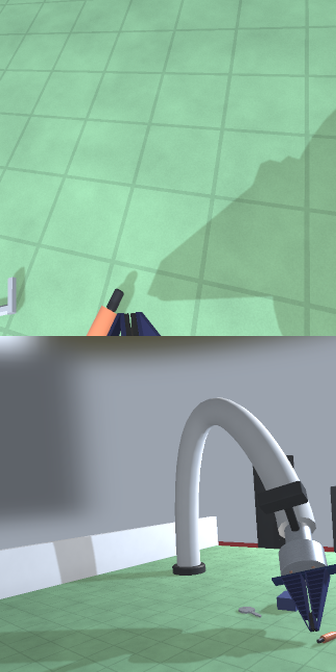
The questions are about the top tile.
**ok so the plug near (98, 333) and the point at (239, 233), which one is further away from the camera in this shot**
the point at (239, 233)

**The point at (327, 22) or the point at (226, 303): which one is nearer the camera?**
the point at (226, 303)

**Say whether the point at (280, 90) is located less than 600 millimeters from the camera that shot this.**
yes

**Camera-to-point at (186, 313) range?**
approximately 174 millimeters

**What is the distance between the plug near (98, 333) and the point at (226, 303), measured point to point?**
approximately 65 millimeters

